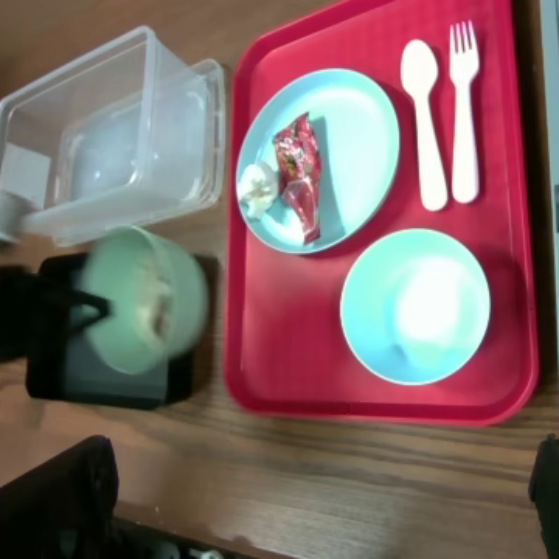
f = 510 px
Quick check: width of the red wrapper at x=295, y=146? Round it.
4 centimetres
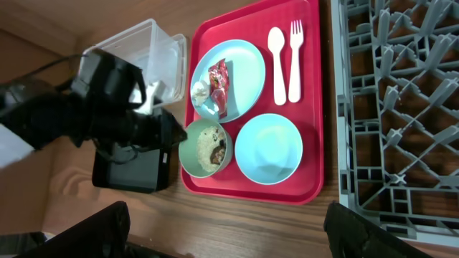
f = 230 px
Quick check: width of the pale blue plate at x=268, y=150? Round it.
12 centimetres
